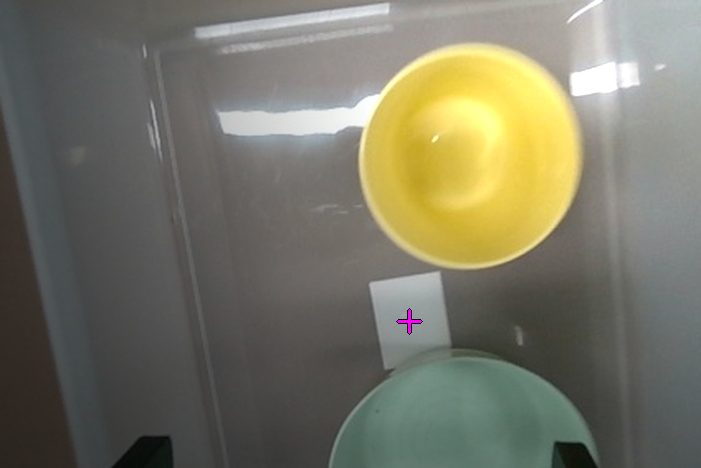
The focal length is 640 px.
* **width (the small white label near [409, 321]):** 36 millimetres
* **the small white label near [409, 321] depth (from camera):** 321 millimetres
